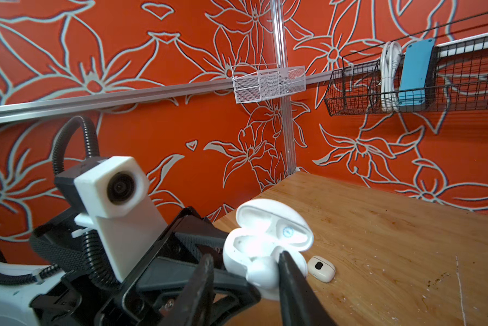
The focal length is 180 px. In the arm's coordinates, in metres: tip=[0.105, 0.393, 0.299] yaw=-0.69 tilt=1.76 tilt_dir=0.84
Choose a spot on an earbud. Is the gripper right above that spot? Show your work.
Earbud: at (262, 276)
Spot straight below the gripper: (247, 275)
Offset right in the image: about 0.008 m
Offset up in the image: about -0.001 m
Image right, in the arm's axes = (cos(yaw), sin(yaw)) = (cos(-0.69), sin(-0.69)) = (0.771, -0.637)
Image up, in the arm's axes = (-sin(yaw), cos(yaw)) = (0.637, 0.771)
Move = offset right * image right + offset up * image up = 0.008 * (0.771, -0.637) + (-0.001) * (0.637, 0.771) = (0.006, -0.006) m
Goal = tip + move = (0.105, 0.393) + (0.006, -0.006) = (0.111, 0.387) m
Length of the move = sqrt(0.006^2 + (-0.006)^2) = 0.008 m
Lined up (within 0.02 m)? 0.008 < 0.02, so yes
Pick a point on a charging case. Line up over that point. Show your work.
Charging case: at (275, 230)
Spot straight below the gripper: (247, 275)
Offset right in the image: about 0.019 m
Offset up in the image: about 0.018 m
Image right, in the arm's axes = (cos(yaw), sin(yaw)) = (cos(-0.69), sin(-0.69)) = (0.771, -0.637)
Image up, in the arm's axes = (-sin(yaw), cos(yaw)) = (0.637, 0.771)
Move = offset right * image right + offset up * image up = 0.019 * (0.771, -0.637) + 0.018 * (0.637, 0.771) = (0.026, 0.002) m
Goal = tip + move = (0.105, 0.393) + (0.026, 0.002) = (0.131, 0.395) m
Length of the move = sqrt(0.026^2 + 0.002^2) = 0.026 m
Already lined up (within 0.02 m)? 0.026 >= 0.02, so no
